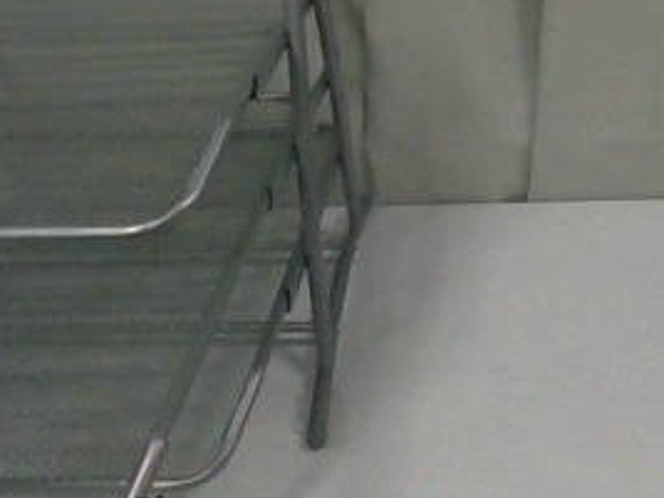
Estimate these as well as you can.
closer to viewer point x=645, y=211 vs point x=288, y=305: point x=288, y=305
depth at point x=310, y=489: 0.49 m
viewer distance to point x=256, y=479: 0.51 m
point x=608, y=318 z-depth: 0.60 m
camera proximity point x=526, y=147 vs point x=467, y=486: point x=467, y=486
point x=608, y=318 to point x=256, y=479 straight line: 0.24 m
